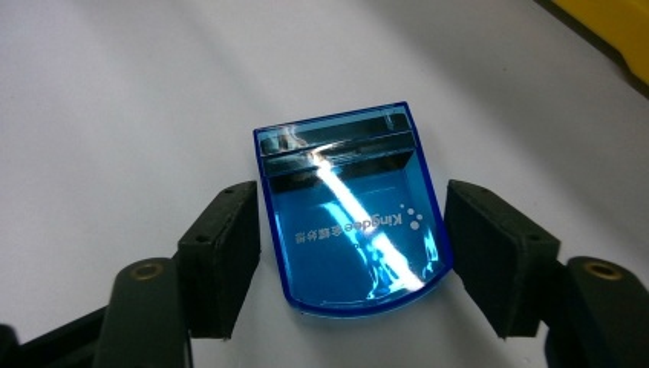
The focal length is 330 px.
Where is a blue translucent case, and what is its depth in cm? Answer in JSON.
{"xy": [362, 241], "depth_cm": 9.2}
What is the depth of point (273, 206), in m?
0.092
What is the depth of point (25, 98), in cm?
13.3
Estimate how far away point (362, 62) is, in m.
0.135
